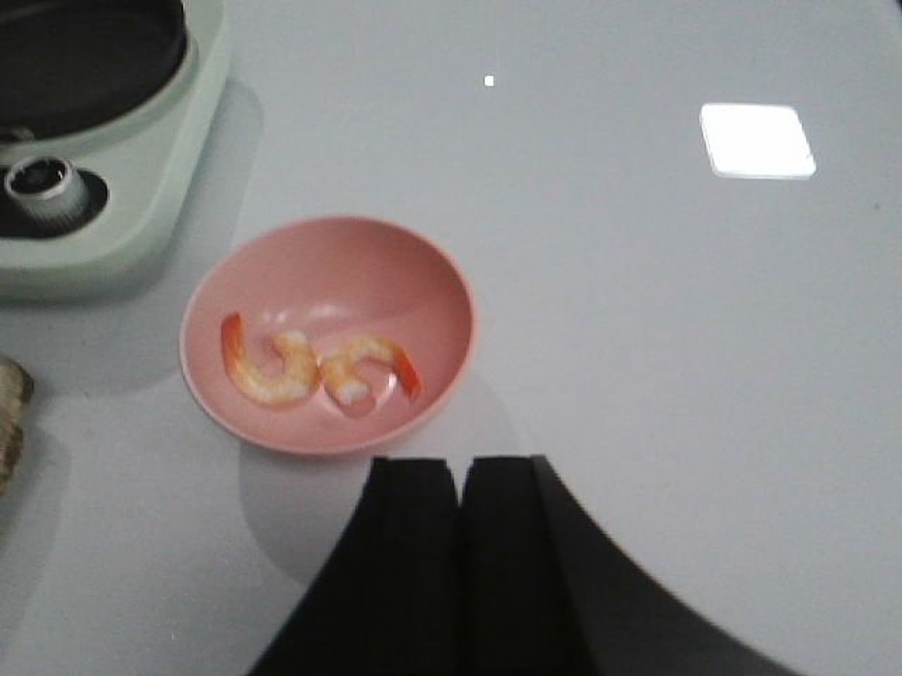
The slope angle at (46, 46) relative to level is 1°.
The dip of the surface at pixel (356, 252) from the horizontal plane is 67°.
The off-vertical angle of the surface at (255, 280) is 25°.
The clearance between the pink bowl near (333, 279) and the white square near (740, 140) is 22.3 cm.
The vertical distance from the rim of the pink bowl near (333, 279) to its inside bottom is 5.0 cm.
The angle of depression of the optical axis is 57°.
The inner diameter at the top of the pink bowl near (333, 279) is 12.6 cm.
